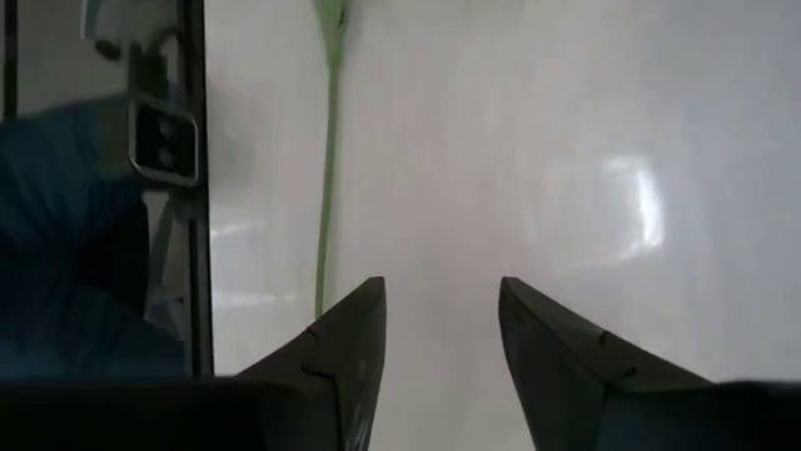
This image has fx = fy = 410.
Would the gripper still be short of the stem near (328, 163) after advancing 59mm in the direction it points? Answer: yes
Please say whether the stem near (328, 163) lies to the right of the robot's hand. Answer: no
